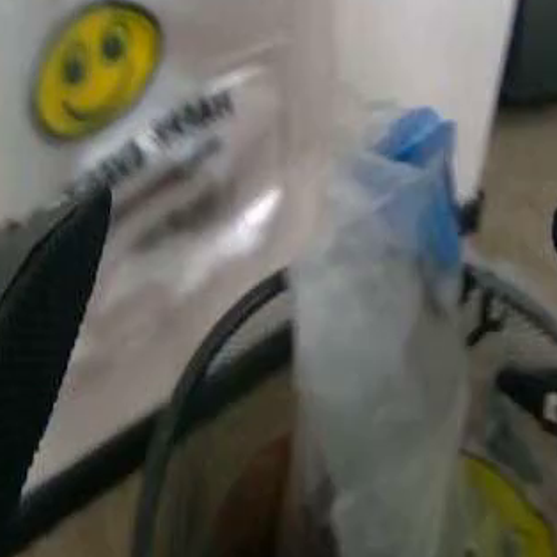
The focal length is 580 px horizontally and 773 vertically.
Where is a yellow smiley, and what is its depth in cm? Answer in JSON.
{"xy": [100, 57], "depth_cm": 38.7}
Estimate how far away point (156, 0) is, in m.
0.403
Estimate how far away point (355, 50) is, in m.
0.555
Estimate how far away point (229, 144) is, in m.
0.486
